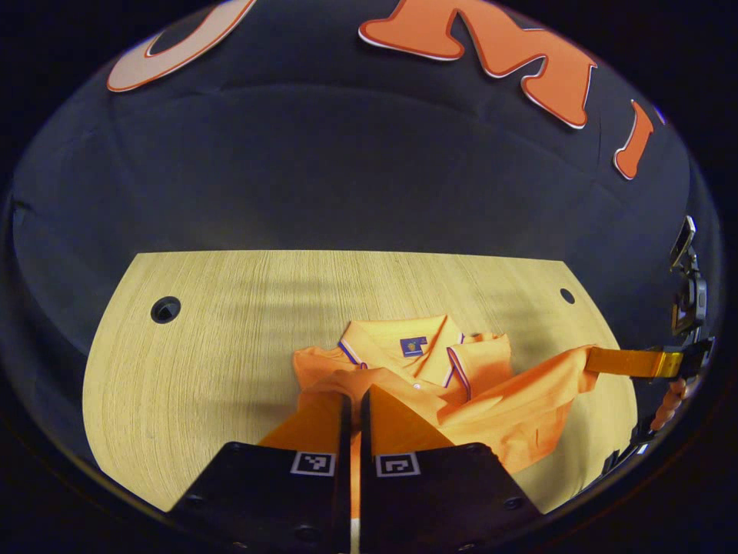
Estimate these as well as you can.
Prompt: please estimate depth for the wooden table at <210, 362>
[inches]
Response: Around 10.1 inches.

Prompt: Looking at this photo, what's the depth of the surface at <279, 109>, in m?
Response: Around 0.211 metres.

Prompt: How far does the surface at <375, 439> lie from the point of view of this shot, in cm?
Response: Around 8.3 centimetres.

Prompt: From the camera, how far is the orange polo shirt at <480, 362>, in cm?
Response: Around 31.2 centimetres.

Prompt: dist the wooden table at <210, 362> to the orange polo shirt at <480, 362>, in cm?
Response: Around 37.6 centimetres.

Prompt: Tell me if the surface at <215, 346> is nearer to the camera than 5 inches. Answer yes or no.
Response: No.

